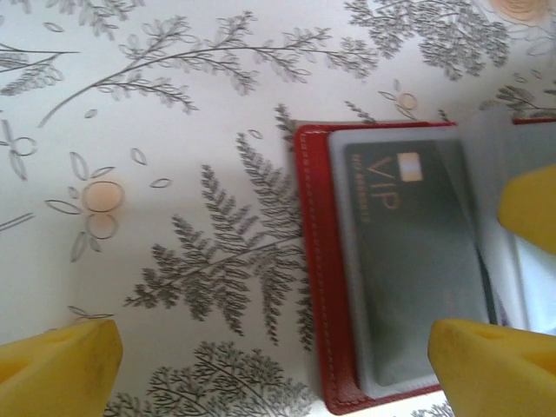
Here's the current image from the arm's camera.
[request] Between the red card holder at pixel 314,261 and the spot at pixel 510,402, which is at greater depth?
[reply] red card holder at pixel 314,261
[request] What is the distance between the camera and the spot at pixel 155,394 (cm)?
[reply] 11
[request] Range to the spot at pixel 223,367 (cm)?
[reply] 12
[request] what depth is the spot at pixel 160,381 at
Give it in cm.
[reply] 11
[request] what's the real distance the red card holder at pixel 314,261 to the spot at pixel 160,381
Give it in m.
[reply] 0.07
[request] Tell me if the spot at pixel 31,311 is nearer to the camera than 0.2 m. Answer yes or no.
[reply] yes
